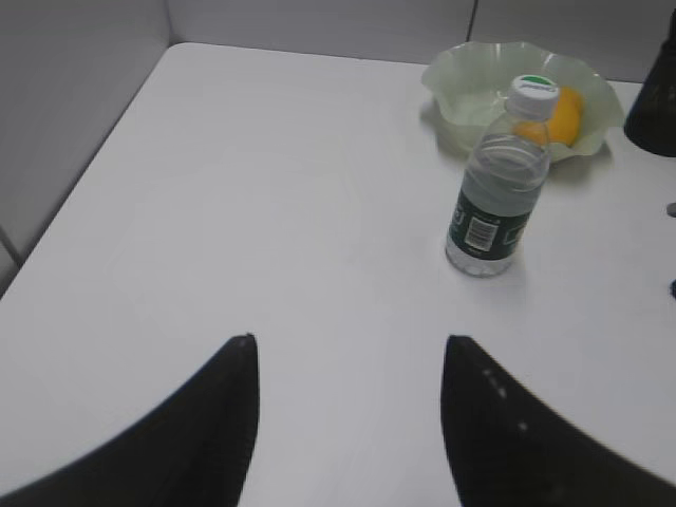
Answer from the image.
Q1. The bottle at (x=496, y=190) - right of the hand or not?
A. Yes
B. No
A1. A

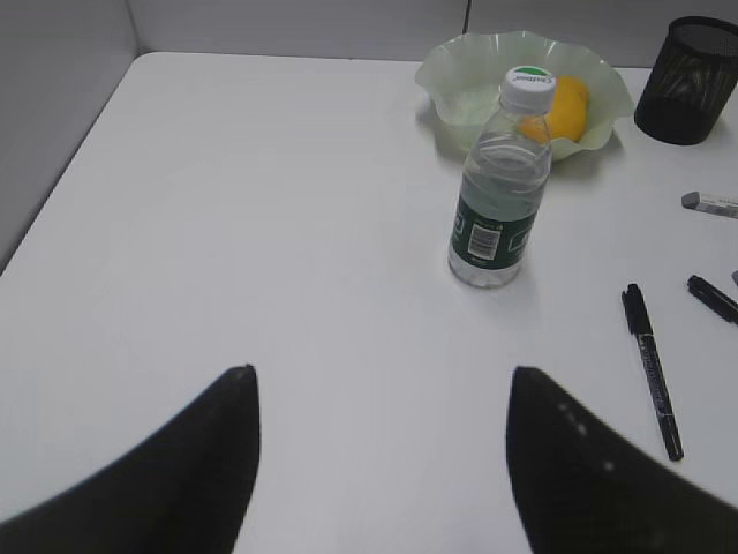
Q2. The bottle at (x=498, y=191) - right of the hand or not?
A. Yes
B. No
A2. A

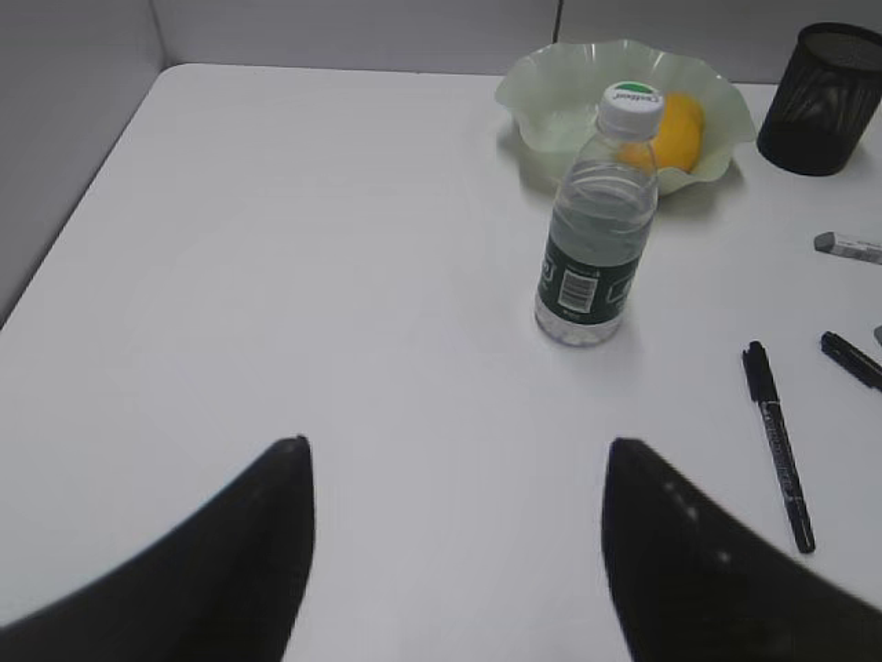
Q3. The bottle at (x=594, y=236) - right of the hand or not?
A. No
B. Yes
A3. B

